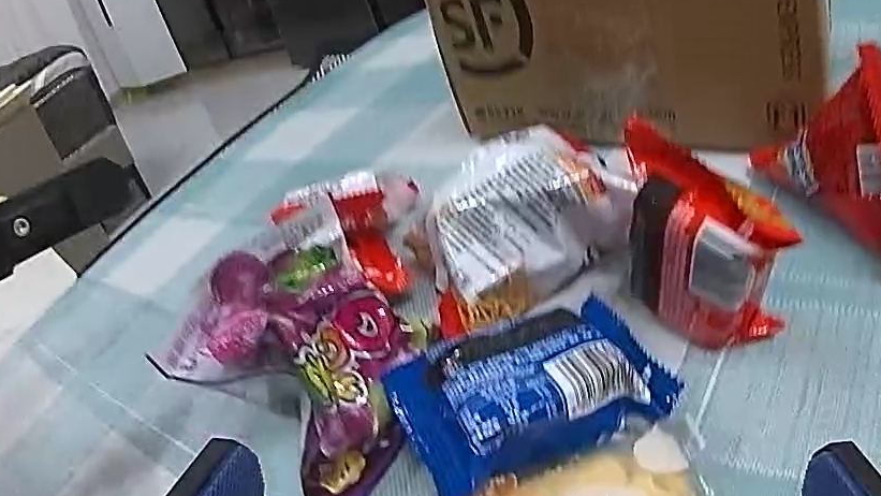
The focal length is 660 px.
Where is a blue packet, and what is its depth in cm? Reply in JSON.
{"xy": [516, 396], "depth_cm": 18.3}
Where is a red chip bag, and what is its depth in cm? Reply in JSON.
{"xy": [851, 159], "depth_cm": 23.3}
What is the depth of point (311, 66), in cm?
242.4
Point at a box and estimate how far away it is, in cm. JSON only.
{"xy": [684, 14], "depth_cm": 28.5}
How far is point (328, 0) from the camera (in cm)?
215.7
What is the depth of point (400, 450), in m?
0.232
